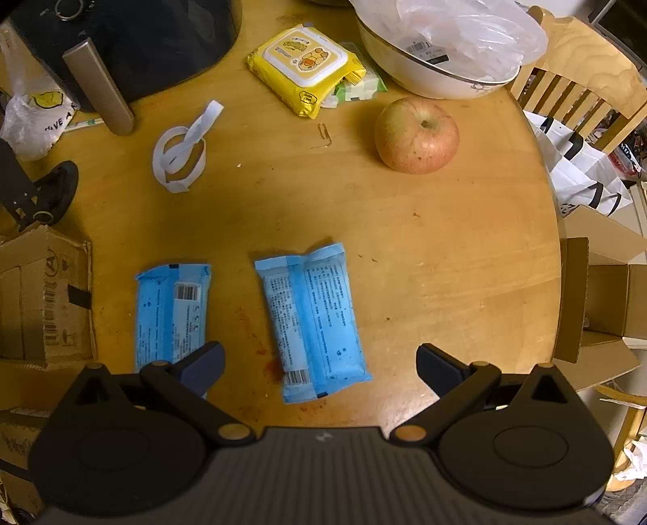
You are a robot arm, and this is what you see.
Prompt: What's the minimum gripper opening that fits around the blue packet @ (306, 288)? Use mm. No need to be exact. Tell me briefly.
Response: The blue packet @ (306, 288): about 65 mm.

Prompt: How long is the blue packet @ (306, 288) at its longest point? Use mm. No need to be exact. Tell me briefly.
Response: Approximately 121 mm.

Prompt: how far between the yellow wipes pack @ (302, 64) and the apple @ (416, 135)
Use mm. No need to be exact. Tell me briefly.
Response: Straight line: 142 mm.

